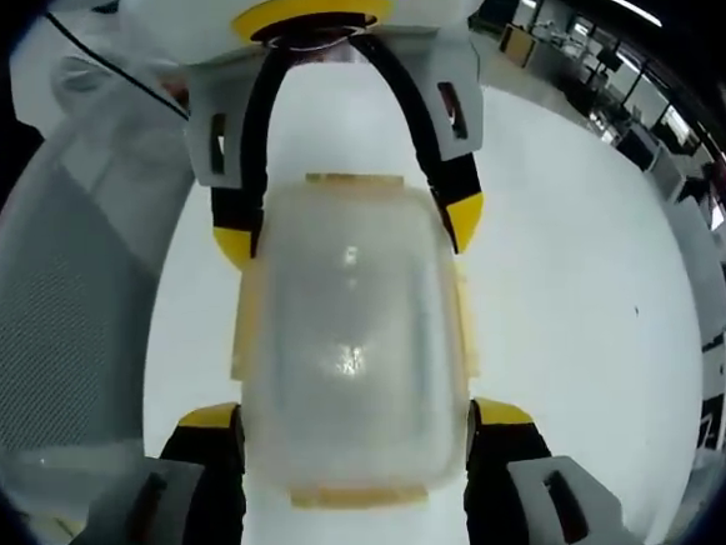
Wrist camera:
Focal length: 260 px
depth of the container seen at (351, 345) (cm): 16.2
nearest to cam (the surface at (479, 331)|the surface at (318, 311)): surface at (318, 311)
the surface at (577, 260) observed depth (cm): 24.3
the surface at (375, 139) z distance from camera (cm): 28.3
